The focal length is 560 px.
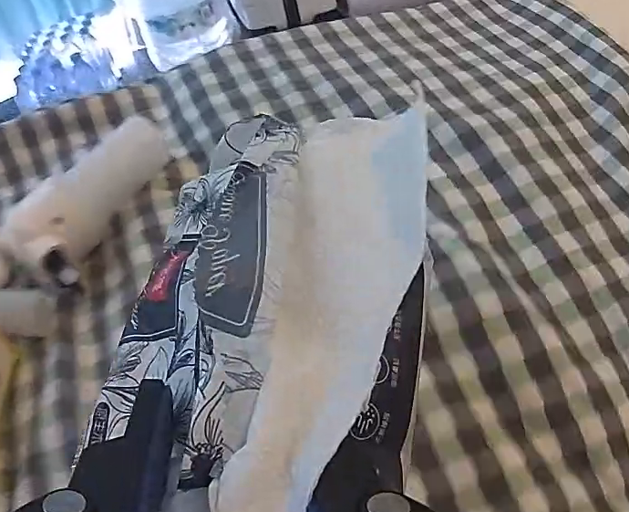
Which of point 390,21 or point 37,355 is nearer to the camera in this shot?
point 37,355

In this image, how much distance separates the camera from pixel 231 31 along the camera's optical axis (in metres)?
1.507

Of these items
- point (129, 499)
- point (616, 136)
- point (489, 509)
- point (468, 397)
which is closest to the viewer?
point (129, 499)

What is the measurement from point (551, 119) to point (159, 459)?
257mm

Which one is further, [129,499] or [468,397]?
[468,397]

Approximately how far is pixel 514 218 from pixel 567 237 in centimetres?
2.6

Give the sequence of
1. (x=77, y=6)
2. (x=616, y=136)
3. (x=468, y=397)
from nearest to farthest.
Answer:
(x=468, y=397) < (x=616, y=136) < (x=77, y=6)

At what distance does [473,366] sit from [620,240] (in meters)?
0.095

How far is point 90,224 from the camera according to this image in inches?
9.61

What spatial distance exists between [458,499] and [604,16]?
32.7 centimetres

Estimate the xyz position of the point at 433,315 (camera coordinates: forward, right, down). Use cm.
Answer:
(20.9, 4.5, 2.2)

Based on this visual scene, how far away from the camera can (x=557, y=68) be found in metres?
0.291

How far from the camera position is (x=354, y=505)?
77mm

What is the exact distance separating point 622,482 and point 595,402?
0.104 ft

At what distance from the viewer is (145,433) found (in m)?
0.089

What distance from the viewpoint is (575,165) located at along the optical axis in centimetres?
25.2

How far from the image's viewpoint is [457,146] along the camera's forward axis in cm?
26.3

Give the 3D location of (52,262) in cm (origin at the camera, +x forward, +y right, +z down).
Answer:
(23.0, -11.6, 0.3)

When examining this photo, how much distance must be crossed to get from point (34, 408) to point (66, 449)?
0.029 metres

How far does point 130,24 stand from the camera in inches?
65.11

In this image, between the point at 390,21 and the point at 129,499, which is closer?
the point at 129,499

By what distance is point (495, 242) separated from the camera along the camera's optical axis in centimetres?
23.1

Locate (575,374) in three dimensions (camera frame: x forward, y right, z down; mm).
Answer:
(190, 98, 43)
